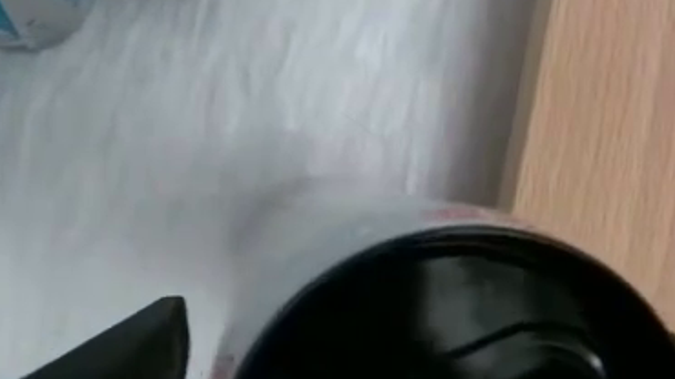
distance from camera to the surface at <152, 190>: 0.210 meters
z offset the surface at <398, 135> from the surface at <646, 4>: 0.039 meters
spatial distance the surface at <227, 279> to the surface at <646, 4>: 0.162 meters
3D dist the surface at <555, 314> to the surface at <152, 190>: 0.168 meters
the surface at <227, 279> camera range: 0.214 meters
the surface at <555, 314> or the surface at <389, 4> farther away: The surface at <389, 4>
